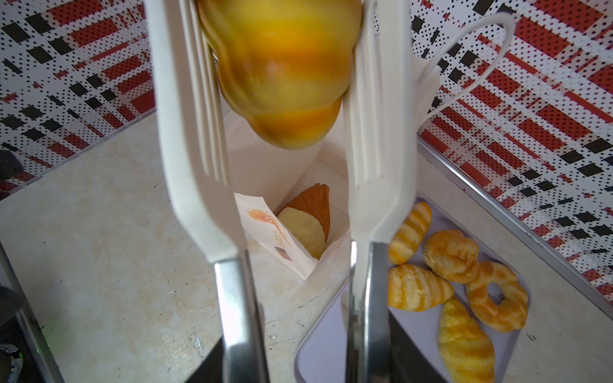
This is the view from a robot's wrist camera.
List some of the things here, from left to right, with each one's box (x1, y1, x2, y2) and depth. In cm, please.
1. purple tray: [294, 196, 530, 383], 33.6 cm
2. striped croissant bread: [388, 264, 454, 312], 34.1 cm
3. striped croissant bread: [389, 202, 432, 265], 37.8 cm
4. striped croissant bread: [438, 297, 496, 383], 31.2 cm

